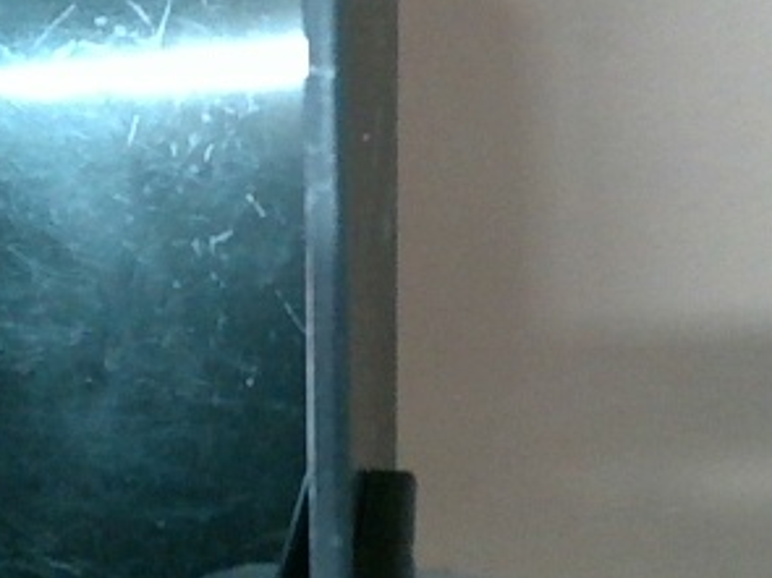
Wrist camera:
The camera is 10.5 inches above the tabletop.
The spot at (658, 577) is 0.0 inches above the tabletop.
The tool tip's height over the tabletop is 4.1 inches.
